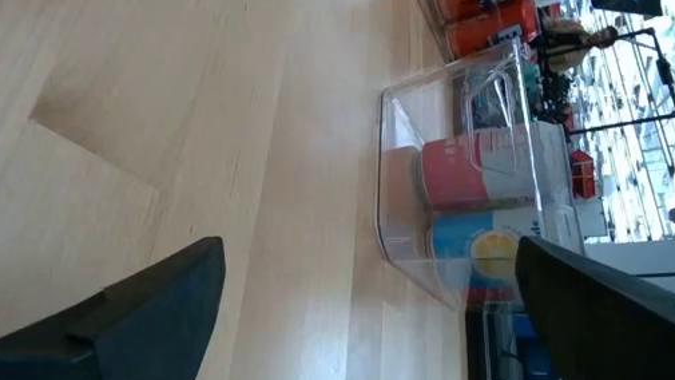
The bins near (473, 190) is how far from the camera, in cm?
Around 37.2 centimetres
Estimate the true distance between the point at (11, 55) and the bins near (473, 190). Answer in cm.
Around 33.3 centimetres
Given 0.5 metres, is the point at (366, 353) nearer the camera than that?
Yes
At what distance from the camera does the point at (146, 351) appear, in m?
Around 0.068 metres
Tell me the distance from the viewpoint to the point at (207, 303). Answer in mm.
Around 93 millimetres
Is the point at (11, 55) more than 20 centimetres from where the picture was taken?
No
